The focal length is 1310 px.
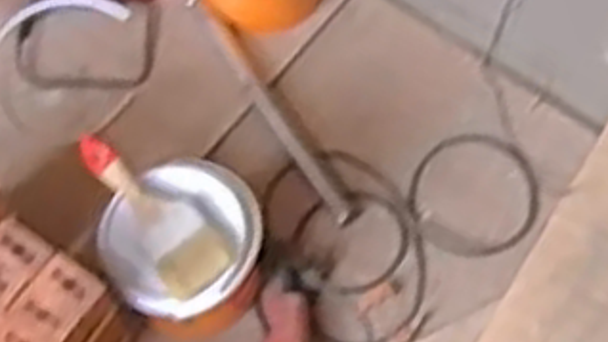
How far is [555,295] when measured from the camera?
1496 mm

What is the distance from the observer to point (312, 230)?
5.139 feet

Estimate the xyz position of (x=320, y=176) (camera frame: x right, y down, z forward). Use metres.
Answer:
(0.020, 0.007, 1.594)

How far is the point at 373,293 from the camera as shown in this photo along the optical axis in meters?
1.538

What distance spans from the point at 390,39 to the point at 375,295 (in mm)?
341

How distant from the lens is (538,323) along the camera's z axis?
1491mm

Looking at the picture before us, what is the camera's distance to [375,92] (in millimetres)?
1642

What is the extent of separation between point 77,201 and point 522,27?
1.979ft

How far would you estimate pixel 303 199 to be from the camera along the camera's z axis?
5.203 feet

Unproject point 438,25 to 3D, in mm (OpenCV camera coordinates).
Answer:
(172, -185, 1684)

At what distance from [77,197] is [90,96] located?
0.485ft

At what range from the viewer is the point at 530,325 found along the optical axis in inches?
58.73

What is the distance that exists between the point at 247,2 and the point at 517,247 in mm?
461

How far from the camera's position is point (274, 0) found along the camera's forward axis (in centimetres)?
168.3

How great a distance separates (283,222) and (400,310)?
176 mm

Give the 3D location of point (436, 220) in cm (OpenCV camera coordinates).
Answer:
(15.9, 5.9, 156.8)

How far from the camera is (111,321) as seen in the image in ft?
4.583

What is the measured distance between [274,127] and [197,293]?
1.029 feet
